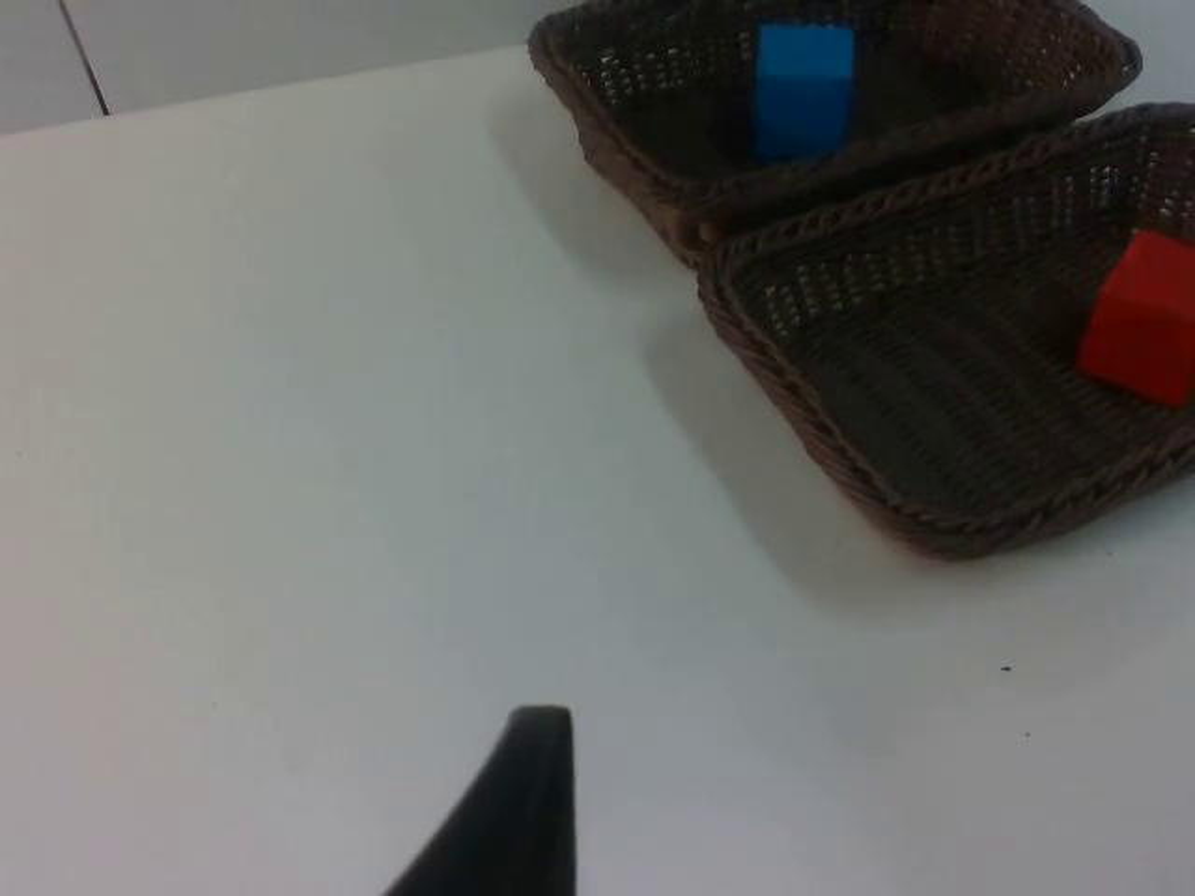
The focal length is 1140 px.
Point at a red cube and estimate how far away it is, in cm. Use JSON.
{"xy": [1139, 318], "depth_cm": 49.2}
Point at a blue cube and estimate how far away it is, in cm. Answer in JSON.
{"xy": [803, 88], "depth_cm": 59.4}
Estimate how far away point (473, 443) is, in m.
0.525
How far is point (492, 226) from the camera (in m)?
0.628
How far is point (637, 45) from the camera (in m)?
0.652
